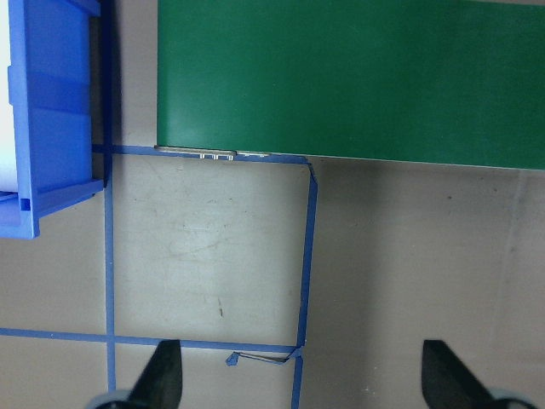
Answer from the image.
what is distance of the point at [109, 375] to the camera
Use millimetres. 508 millimetres
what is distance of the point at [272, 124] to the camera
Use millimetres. 380 millimetres
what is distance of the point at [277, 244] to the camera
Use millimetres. 475 millimetres
